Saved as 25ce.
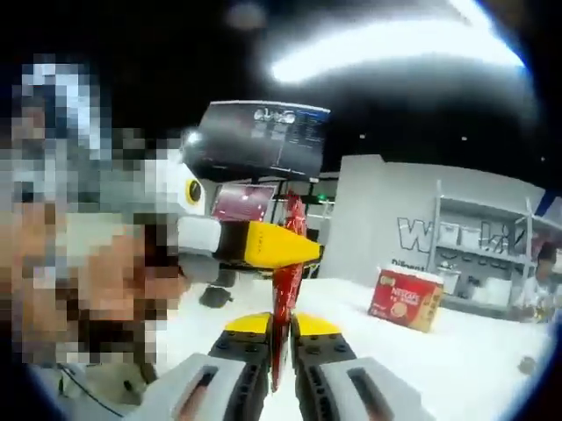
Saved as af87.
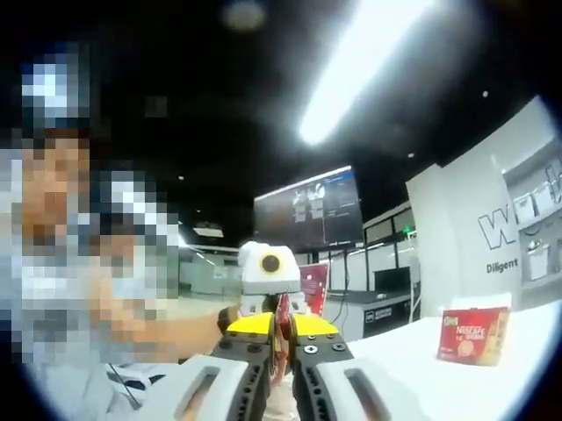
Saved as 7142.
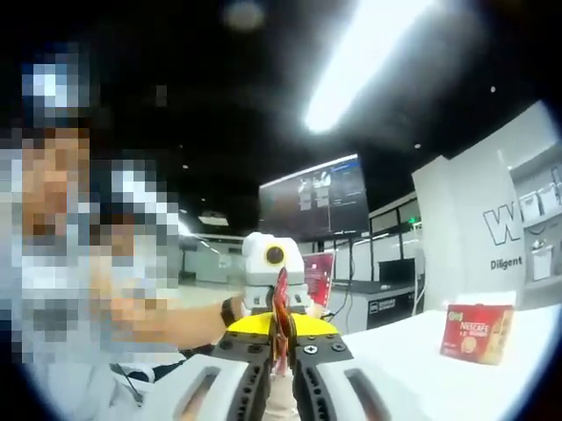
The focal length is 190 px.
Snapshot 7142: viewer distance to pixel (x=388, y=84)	114 centimeters
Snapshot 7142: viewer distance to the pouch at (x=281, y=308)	11 centimeters
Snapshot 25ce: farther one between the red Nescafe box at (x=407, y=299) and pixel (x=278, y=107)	pixel (x=278, y=107)
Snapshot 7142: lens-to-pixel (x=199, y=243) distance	453 centimeters
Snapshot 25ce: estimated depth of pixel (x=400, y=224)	234 centimeters
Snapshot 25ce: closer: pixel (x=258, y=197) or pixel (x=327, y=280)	pixel (x=258, y=197)
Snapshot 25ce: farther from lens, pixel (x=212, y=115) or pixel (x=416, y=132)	pixel (x=416, y=132)
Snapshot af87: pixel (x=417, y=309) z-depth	195 centimeters
